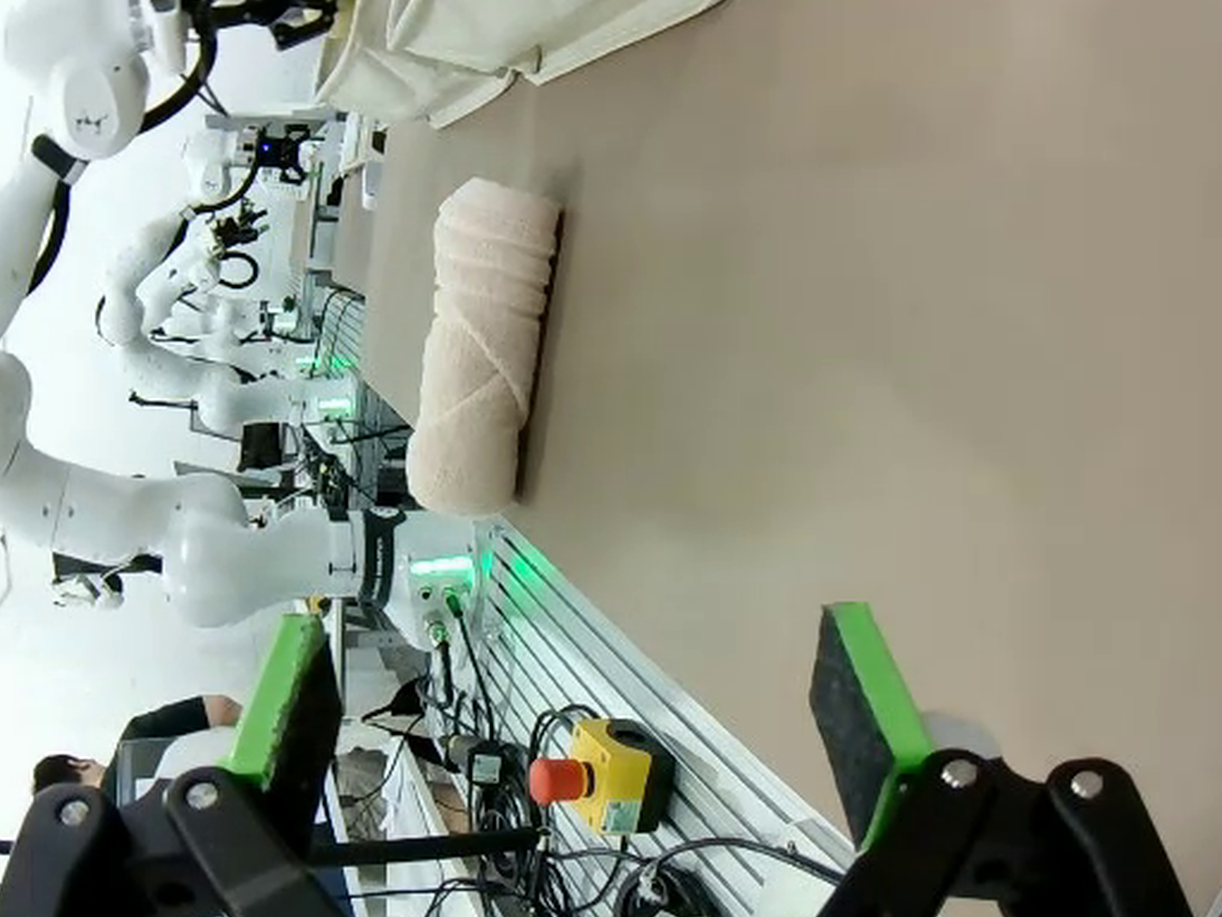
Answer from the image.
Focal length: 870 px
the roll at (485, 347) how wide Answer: roughly 75 millimetres
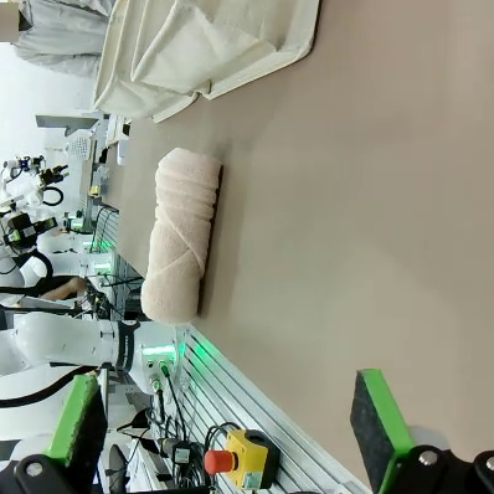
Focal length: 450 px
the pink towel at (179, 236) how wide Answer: roughly 71 millimetres
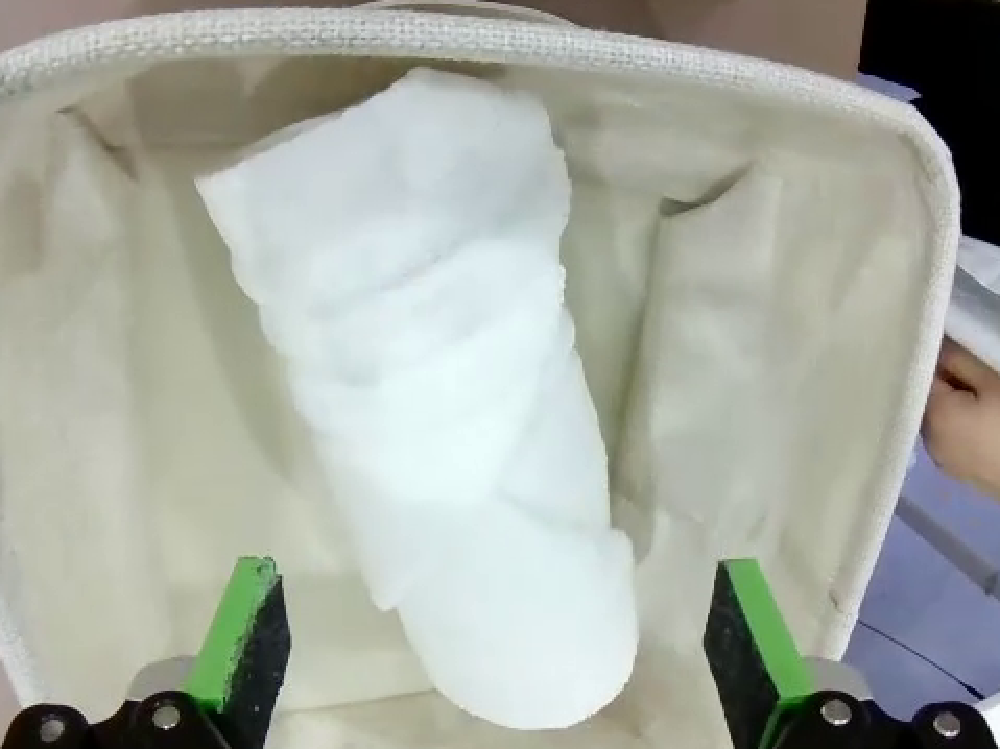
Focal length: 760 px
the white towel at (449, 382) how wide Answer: roughly 72 millimetres
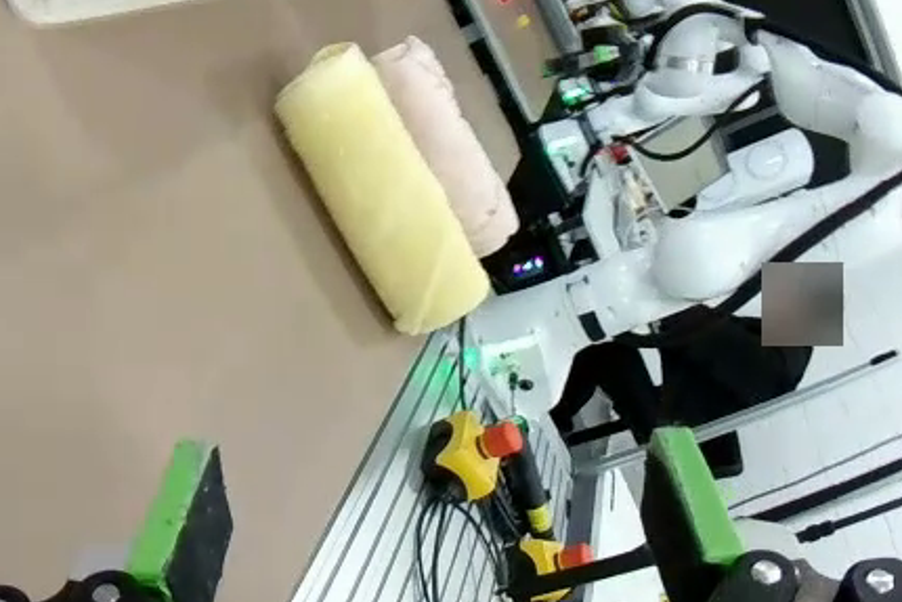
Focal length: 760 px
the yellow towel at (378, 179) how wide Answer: roughly 81 millimetres
